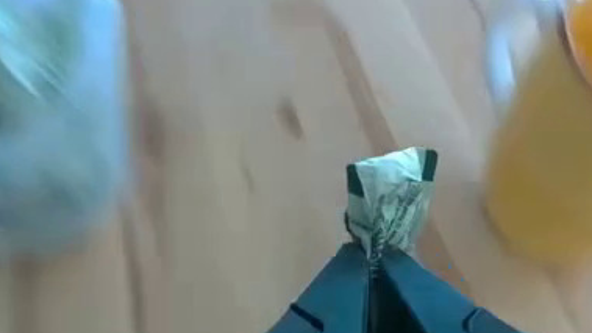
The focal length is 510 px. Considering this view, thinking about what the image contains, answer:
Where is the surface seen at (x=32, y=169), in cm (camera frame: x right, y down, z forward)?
(-7.7, 0.1, 15.4)

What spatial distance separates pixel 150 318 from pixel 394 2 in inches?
8.97

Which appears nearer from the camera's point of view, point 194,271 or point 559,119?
point 559,119

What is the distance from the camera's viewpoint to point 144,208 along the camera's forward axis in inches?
8.87

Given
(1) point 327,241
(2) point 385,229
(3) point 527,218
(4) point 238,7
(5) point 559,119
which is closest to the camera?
(2) point 385,229

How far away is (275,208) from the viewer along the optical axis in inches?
9.04

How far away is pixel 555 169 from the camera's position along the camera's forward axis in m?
0.17

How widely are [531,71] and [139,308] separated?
17.0cm

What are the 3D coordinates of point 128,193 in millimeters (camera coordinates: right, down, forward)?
(-73, 12, 229)

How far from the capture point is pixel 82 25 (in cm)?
16.7

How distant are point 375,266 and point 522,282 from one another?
0.15 m

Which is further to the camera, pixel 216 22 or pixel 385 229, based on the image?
pixel 216 22

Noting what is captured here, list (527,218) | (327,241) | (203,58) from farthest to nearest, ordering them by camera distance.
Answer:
(203,58) > (327,241) > (527,218)

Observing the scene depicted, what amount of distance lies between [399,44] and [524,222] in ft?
0.44

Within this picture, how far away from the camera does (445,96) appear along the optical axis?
274 mm

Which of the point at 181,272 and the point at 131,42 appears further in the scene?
the point at 131,42

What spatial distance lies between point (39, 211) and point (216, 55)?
0.13 metres

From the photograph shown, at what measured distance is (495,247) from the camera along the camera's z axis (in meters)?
0.23

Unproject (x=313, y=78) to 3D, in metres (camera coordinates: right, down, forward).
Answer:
(0.010, -0.046, 0.274)

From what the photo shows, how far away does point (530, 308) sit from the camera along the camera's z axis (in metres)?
0.21

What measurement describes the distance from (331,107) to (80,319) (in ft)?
0.49

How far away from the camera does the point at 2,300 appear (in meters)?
0.20

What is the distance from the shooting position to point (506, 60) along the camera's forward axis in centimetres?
28.9
